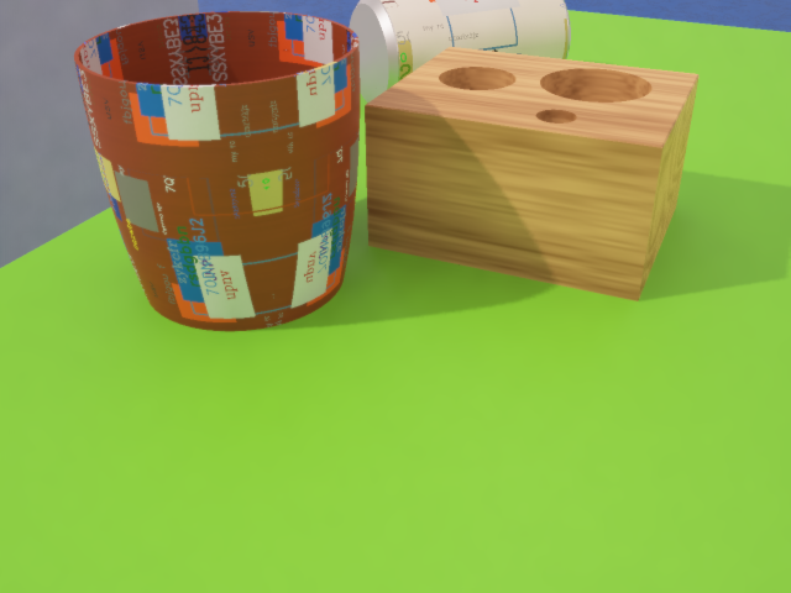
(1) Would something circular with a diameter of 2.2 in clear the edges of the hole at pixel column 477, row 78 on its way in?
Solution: No.
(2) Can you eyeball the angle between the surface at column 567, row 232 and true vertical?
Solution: 0°.
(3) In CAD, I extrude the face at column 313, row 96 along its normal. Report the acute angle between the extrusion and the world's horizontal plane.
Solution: 0°.
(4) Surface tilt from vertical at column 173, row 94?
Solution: 0°.
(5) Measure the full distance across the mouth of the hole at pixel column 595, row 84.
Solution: 1.8 in.
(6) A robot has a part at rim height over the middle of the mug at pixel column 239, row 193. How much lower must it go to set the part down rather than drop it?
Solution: 3.4 in.
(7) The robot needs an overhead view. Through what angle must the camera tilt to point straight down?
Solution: 59°.
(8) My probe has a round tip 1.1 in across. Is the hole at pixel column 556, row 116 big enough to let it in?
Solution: No.
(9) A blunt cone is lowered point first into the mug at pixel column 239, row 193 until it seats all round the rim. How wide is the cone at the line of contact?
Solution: 3.7 in.
